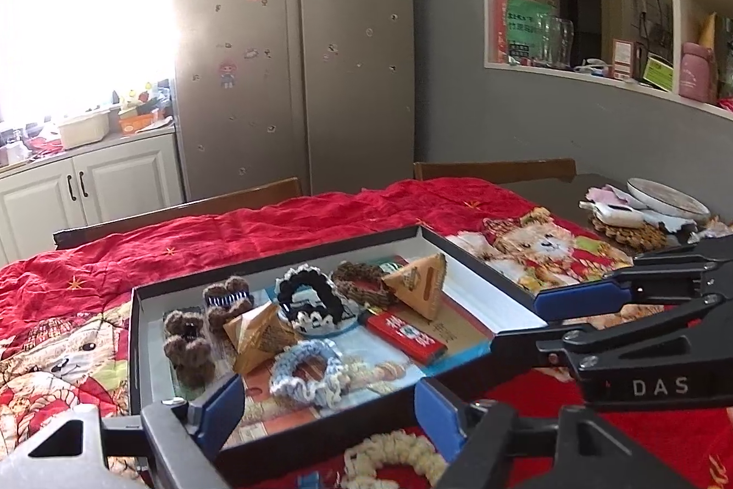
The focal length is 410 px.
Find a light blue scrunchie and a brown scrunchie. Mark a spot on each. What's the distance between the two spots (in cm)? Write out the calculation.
Light blue scrunchie: at (325, 391), depth: about 26.6 cm
Brown scrunchie: at (349, 272), depth: about 40.8 cm
Gap in the image plane: about 8.5 cm
Depth gap = 40.8 - 26.6 = 14.2 cm
Straight-line distance = sqrt(gap in the image plane^2 + depth gap^2) = sqrt(8.5^2 + 14.2^2) = 16.5 cm
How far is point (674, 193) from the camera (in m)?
0.677
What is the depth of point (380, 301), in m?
0.367
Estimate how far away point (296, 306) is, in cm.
38.0
